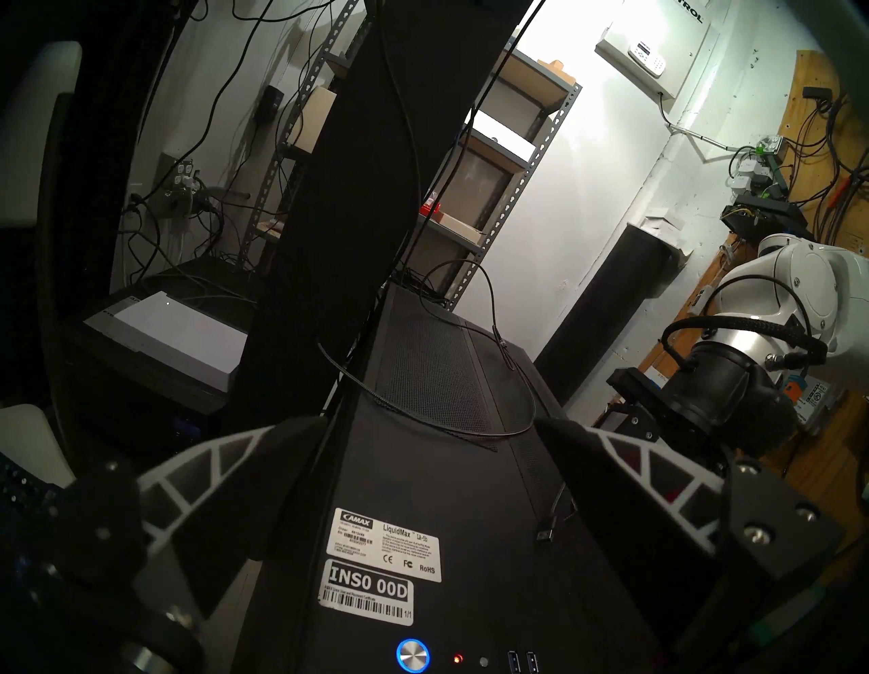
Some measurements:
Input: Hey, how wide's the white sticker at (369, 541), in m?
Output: 0.027 meters
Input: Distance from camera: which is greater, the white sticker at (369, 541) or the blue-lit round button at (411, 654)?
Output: the white sticker
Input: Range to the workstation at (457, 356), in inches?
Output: 19.5 inches
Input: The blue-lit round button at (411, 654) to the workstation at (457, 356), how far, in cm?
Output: 38.4 centimeters
